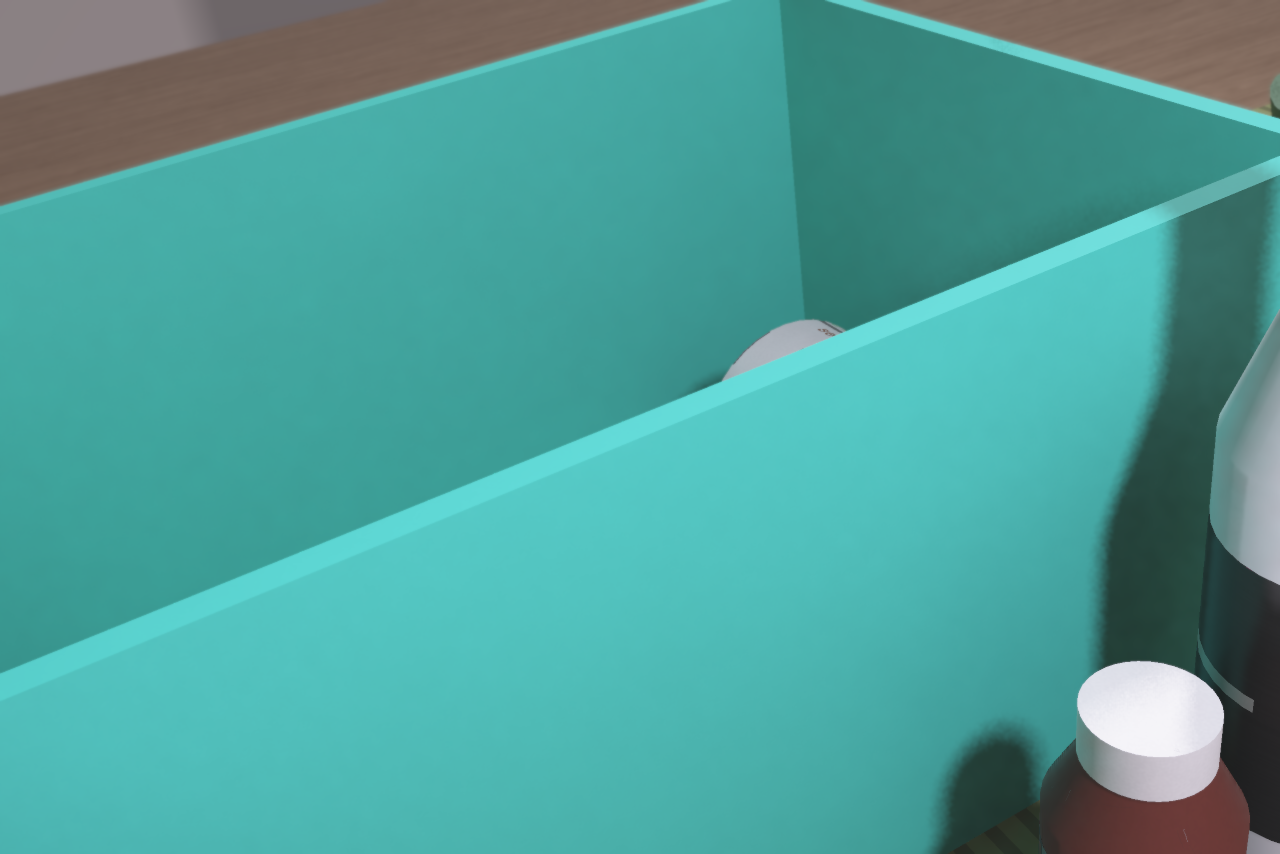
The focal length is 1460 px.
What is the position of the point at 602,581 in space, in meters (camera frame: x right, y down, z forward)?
(-0.008, 0.032, 0.306)

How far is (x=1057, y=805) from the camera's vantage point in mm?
327

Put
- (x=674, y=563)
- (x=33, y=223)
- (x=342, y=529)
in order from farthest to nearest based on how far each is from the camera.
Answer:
(x=342, y=529) → (x=33, y=223) → (x=674, y=563)

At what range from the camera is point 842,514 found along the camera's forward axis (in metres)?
0.333

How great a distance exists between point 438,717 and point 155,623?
0.063 meters

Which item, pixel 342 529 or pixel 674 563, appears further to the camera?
pixel 342 529

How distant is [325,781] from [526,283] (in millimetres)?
300

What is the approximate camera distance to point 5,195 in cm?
360.1

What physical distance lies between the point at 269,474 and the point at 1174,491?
1.043ft

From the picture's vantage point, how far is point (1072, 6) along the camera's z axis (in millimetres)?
3783

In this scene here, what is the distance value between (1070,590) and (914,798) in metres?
0.070

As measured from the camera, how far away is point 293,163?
498 millimetres

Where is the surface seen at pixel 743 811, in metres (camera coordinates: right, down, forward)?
(0.025, 0.094, 0.358)

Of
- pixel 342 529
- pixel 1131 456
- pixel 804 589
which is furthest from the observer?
pixel 342 529

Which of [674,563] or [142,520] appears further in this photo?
[142,520]

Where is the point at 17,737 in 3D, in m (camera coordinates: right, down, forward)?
(-0.108, 0.054, 0.253)

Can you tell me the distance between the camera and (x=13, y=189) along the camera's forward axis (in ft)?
11.915

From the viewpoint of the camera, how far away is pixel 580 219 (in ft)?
1.848

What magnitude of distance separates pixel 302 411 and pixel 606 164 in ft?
0.485

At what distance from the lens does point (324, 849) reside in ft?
0.976

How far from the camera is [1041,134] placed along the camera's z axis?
46.4 centimetres

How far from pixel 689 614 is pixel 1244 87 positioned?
10.520ft

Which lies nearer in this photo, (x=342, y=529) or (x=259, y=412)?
(x=259, y=412)
